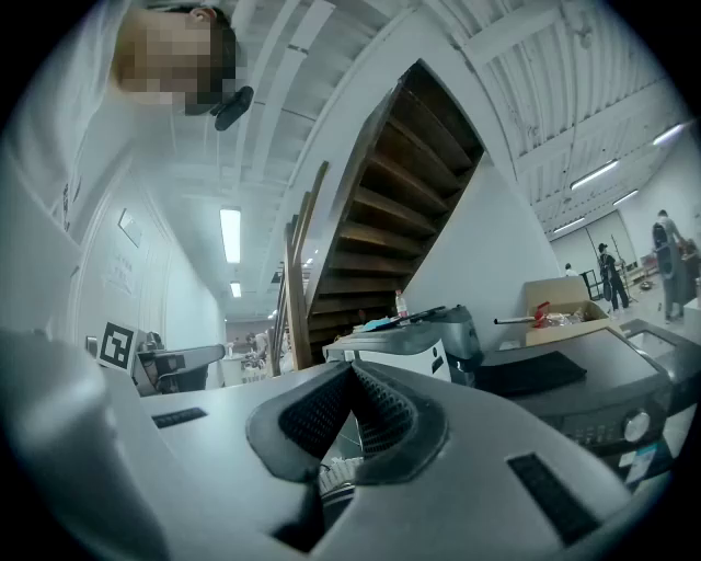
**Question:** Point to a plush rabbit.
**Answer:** I can't answer that: there isn't a plush rabbit in the photo.

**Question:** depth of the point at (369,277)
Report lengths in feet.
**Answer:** roughly 5.9 feet

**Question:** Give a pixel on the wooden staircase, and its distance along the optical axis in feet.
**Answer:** (383,207), 3.9 feet

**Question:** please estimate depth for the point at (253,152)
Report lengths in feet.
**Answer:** roughly 2.9 feet

